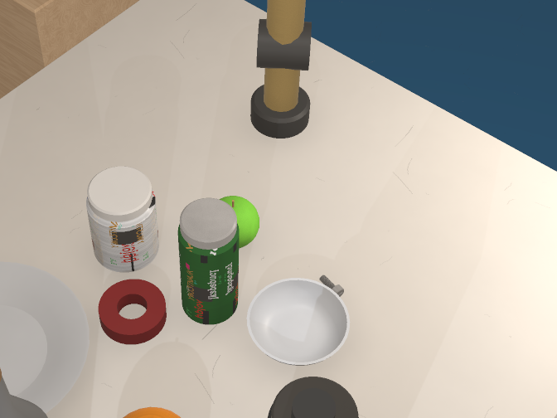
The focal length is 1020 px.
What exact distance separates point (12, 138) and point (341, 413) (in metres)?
0.588

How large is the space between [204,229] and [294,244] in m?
0.202

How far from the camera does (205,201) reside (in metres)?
1.001

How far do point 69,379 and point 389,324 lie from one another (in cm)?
34.1

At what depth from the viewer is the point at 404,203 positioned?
120.3cm

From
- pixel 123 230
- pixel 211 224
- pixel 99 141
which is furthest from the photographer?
pixel 99 141

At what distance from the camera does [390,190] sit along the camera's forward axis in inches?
47.84

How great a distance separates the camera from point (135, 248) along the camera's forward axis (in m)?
1.088

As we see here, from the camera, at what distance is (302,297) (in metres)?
1.100

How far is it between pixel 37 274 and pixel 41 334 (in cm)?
6.8

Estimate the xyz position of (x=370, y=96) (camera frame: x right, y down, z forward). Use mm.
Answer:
(118, -145, 1315)

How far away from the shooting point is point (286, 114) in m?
1.239

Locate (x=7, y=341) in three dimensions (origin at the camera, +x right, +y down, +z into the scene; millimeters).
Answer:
(-282, 138, 1057)

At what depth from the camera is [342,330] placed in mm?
1065

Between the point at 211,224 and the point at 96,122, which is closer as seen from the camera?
the point at 211,224

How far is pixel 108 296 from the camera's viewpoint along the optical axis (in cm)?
108.0

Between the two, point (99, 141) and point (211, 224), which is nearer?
point (211, 224)
